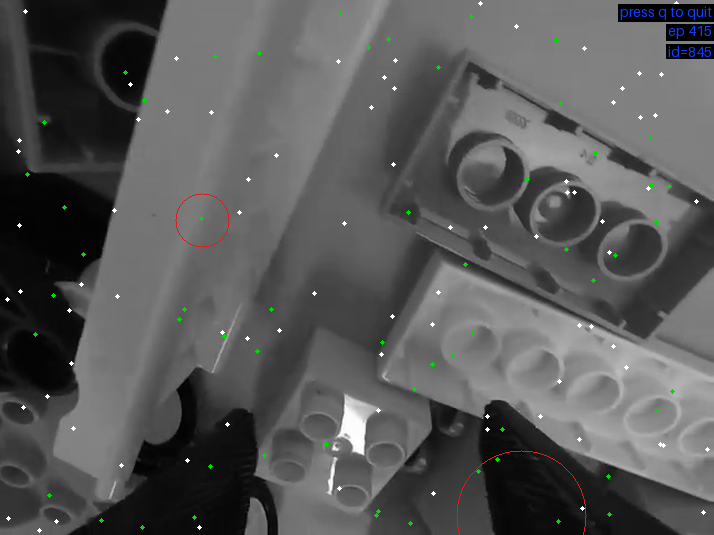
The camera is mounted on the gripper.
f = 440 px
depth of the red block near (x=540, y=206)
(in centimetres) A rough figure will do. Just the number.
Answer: 9
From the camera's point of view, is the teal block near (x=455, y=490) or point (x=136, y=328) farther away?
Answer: teal block near (x=455, y=490)
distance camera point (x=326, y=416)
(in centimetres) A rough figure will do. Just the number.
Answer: 10
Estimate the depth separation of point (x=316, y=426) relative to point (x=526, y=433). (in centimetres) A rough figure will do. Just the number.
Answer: 2
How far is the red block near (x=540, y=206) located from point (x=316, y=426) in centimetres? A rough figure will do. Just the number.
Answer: 7
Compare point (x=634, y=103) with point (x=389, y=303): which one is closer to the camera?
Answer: point (x=634, y=103)
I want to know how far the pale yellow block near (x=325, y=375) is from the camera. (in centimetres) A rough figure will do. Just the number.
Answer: 10
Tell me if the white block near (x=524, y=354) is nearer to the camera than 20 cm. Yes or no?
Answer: Yes.
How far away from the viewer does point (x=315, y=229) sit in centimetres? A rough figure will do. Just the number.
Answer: 10
